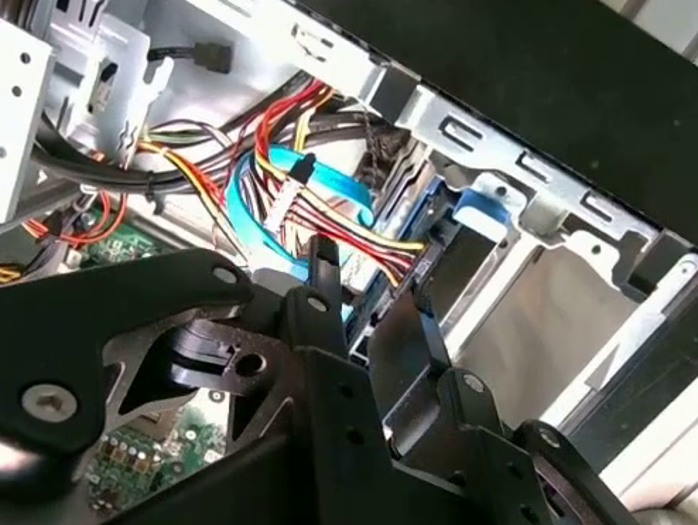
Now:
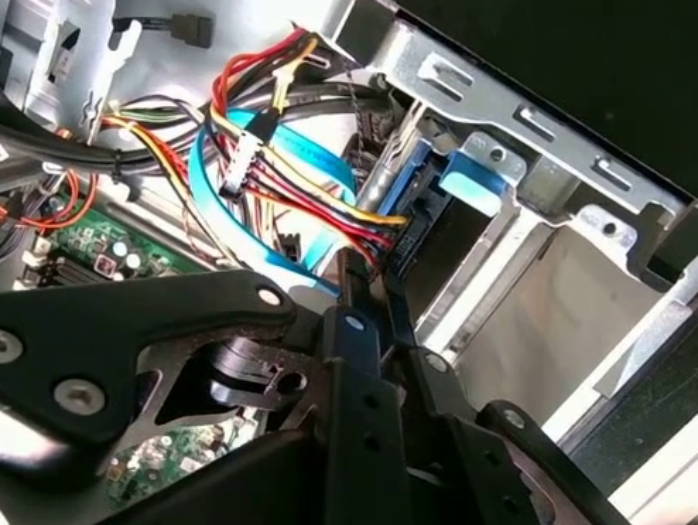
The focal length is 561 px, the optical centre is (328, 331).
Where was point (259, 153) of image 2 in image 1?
[299, 194]
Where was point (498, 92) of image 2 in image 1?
[503, 144]
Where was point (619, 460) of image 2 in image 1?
[607, 443]
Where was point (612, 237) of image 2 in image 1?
[599, 256]
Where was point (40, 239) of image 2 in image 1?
[72, 252]
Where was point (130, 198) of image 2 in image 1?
[156, 212]
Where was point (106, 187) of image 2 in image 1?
[134, 203]
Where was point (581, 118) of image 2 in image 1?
[571, 165]
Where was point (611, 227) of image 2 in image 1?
[597, 248]
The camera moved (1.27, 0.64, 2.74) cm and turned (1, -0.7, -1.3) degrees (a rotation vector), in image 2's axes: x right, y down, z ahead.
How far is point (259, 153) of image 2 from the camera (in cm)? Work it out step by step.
Match in image 1: (299, 194)
Lens distortion: small
With the camera's turn undone = (299, 194) rotated by (-1, 0.7, 1.3) degrees = (309, 204)
Parallax in y = 204 - 153 = 51 px
Pixels from centre = 204 - 331 = -127 px
Depth = (focal length × move down - pixels from centre × move ahead) / parallax = (561 × 0.64 - (-127) × 2.74) / 51 = (359.04 - (-347.98)) / 51 = 707.02 / 51 = 13.9 cm
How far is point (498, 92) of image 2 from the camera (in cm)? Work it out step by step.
Match in image 1: (503, 144)
Lens distortion: small
With the camera's turn undone = (503, 144) rotated by (-1, 0.7, 1.3) degrees = (514, 158)
Parallax in y = 158 - 92 = 66 px
Pixels from centre = 158 - 331 = -173 px
Depth = (focal length × move down - pixels from centre × move ahead) / parallax = (561 × 0.64 - (-173) × 2.74) / 66 = (359.04 - (-474.02)) / 66 = 833.06 / 66 = 12.6 cm
